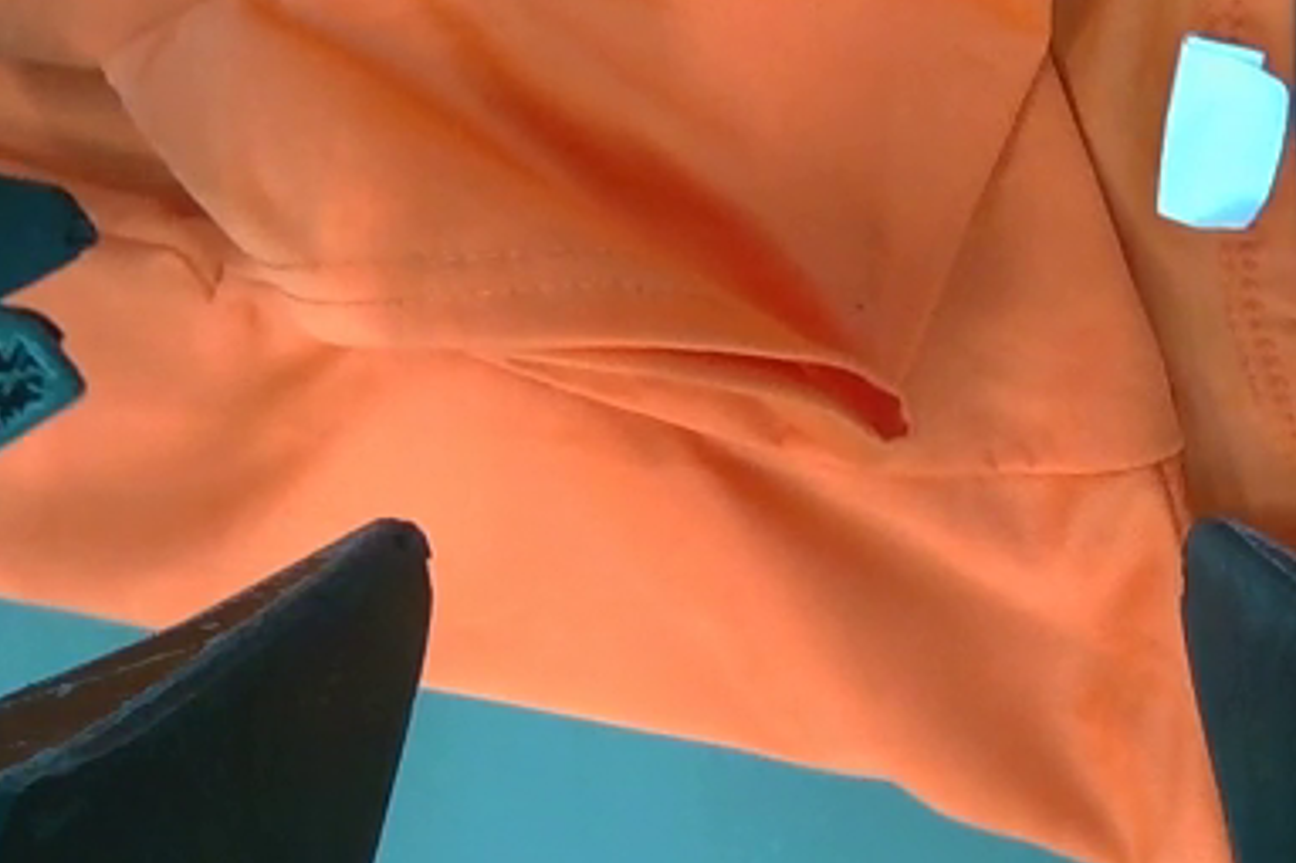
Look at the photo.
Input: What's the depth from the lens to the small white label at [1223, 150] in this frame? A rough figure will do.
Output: 20 centimeters
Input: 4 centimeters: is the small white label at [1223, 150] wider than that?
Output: No
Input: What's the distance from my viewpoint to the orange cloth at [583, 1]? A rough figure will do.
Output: 22 centimeters
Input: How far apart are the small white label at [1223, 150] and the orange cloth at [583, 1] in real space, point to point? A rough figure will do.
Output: 11 centimeters
